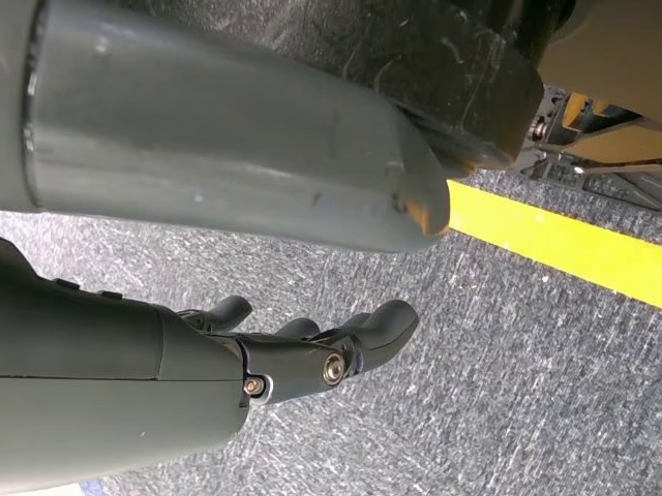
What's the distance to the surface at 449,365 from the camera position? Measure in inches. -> Around 25.4 inches
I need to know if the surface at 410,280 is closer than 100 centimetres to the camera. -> Yes
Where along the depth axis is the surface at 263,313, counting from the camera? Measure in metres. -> Around 0.823 metres
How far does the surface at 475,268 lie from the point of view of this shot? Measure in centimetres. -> Around 63.5 centimetres
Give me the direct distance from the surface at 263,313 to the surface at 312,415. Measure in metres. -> Around 0.194 metres
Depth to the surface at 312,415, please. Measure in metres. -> Around 0.753 metres
